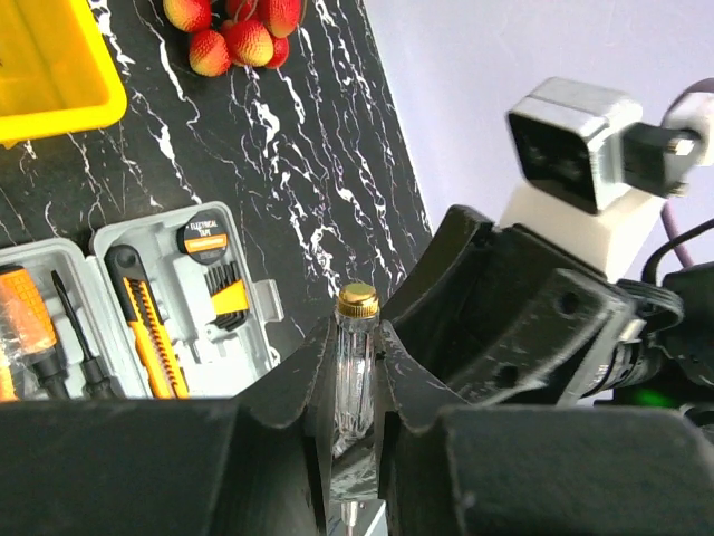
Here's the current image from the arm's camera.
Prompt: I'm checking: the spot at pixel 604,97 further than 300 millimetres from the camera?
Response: No.

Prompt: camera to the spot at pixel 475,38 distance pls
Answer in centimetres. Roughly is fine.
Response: About 61 centimetres from the camera.

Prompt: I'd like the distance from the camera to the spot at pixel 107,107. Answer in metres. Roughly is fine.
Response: I'd say 0.28 metres.

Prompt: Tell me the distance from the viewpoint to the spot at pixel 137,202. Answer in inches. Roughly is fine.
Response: The depth is 14 inches.

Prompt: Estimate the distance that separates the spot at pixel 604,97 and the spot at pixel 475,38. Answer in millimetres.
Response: Looks like 542 millimetres.

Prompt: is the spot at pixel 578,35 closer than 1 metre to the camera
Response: Yes.

